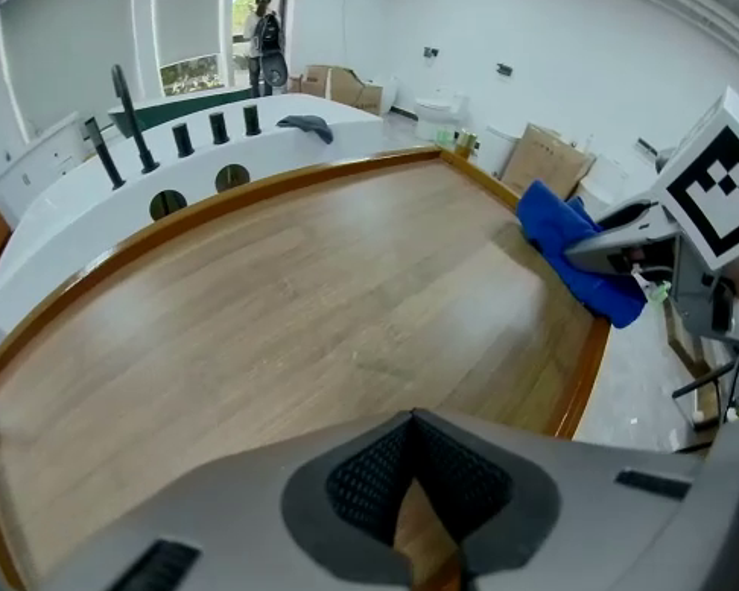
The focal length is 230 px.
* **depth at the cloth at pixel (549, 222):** 170mm
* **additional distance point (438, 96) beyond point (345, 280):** 2101mm
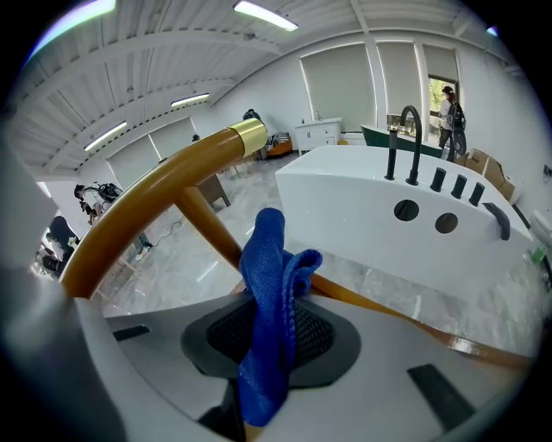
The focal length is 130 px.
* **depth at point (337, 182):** 535mm
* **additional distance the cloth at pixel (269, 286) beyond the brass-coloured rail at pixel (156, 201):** 30mm
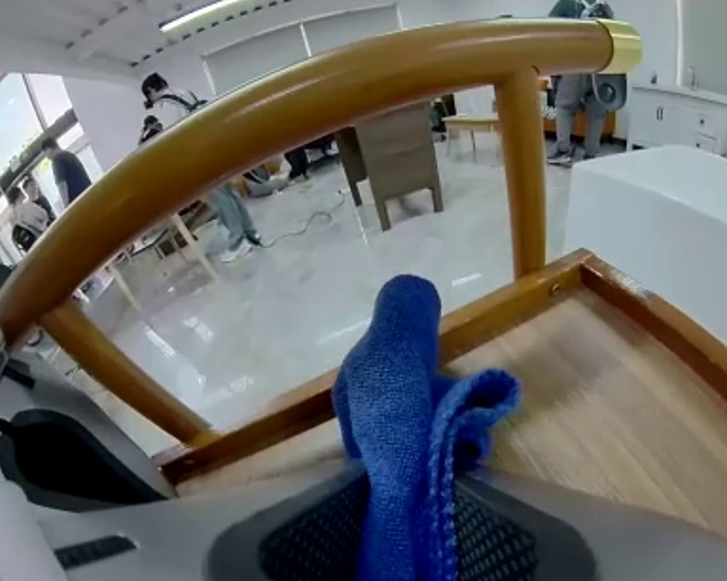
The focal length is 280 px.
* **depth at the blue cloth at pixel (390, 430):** 91mm
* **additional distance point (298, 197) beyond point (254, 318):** 1760mm
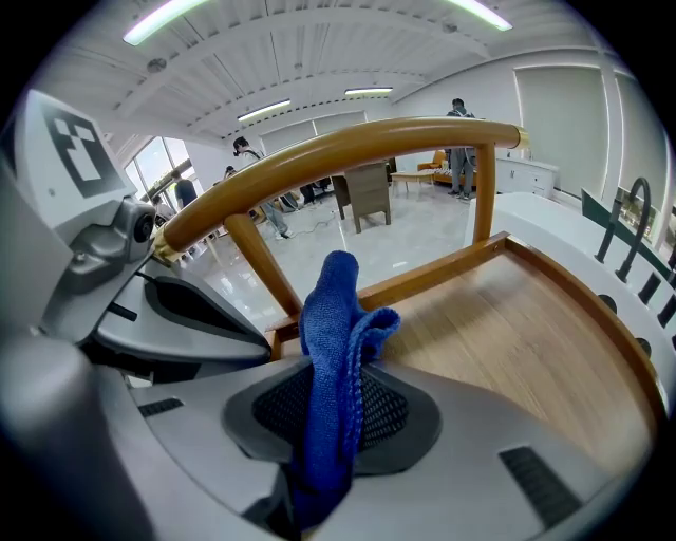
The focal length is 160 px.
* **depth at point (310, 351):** 96mm
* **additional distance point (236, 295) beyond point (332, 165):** 1529mm
